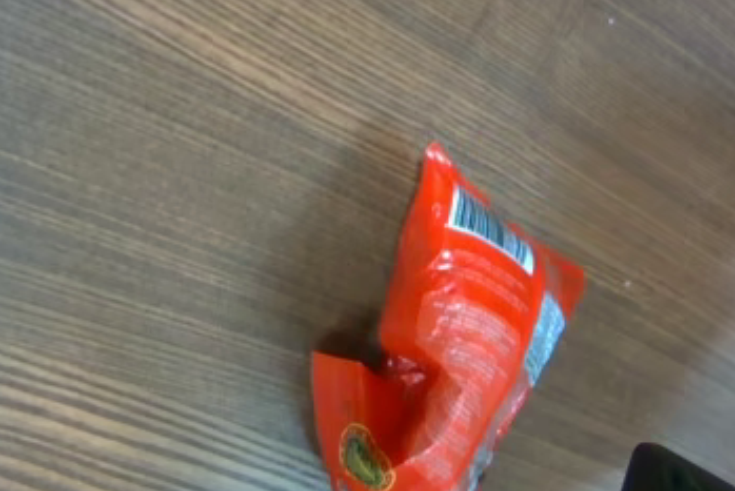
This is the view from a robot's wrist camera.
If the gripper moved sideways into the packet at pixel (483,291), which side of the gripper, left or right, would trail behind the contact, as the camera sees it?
Left.
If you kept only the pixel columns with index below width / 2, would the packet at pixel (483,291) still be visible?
No.
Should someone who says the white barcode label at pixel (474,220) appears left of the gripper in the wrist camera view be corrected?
Yes.
